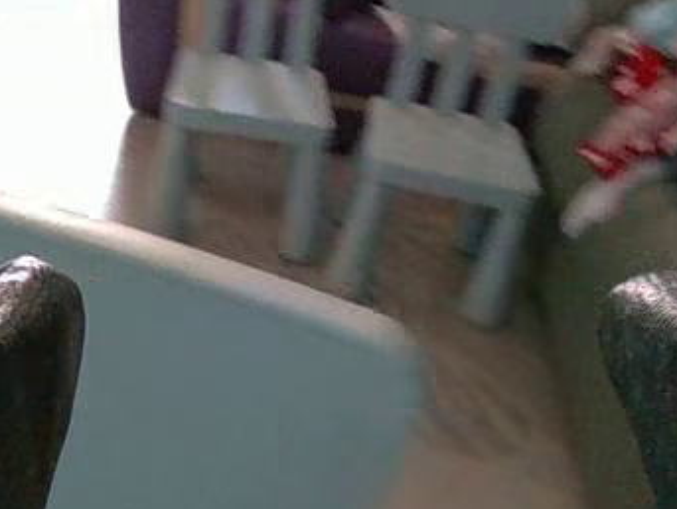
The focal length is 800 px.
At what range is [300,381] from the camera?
35.1 centimetres

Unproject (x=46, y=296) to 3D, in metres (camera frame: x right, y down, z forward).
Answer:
(-0.033, 0.005, 0.089)

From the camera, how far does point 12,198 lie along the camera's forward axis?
1.178 ft

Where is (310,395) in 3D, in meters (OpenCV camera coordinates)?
(-0.012, 0.062, 0.354)

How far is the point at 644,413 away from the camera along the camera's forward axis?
96 mm

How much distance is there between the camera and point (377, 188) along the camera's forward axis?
1.339 metres

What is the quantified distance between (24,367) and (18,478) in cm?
1.1

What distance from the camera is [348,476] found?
14.50 inches

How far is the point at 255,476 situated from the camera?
1.236 ft

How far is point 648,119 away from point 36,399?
45.67 inches

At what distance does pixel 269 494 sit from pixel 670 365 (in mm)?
316

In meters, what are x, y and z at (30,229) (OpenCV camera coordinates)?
(-0.135, -0.011, 0.343)

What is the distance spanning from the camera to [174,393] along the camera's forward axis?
1.193 feet

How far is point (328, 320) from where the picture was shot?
1.117 ft

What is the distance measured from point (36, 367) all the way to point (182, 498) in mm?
329

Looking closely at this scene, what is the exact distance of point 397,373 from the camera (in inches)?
13.55
